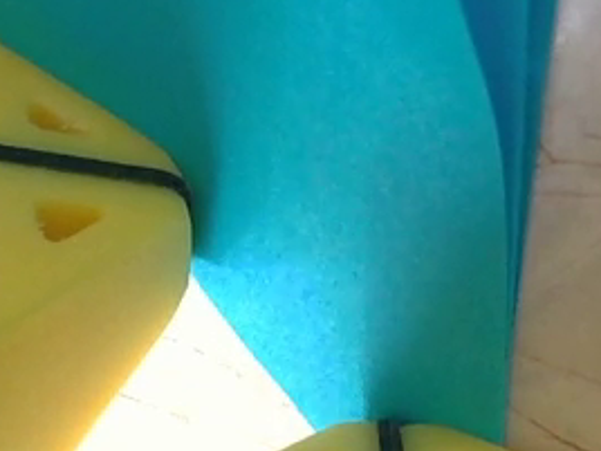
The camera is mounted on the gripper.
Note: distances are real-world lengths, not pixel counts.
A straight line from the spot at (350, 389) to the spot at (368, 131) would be 1.3 inches long.
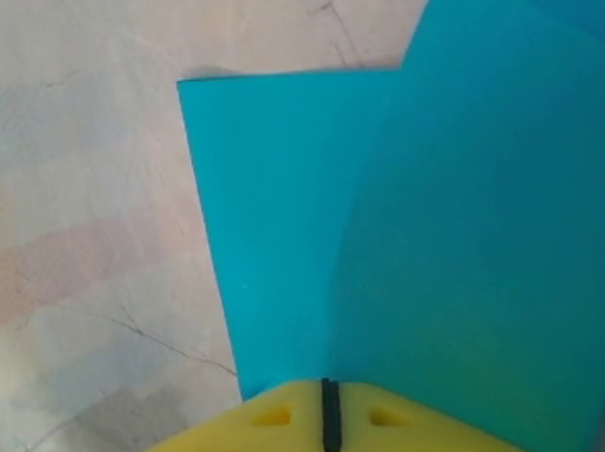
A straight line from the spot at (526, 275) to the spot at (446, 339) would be 0.5 inches long.
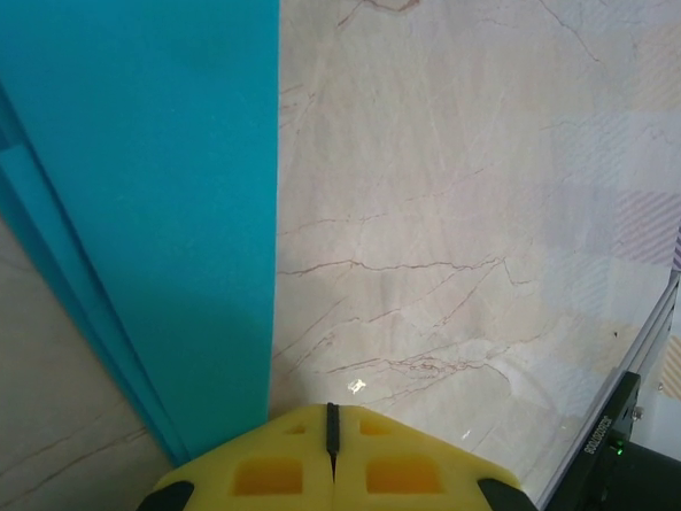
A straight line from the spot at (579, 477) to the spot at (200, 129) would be 12.5 inches long.
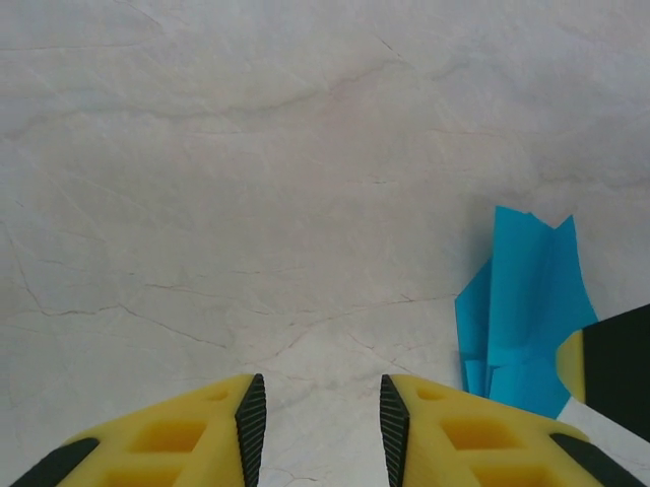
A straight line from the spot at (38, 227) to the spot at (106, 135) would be 2.5 inches long.
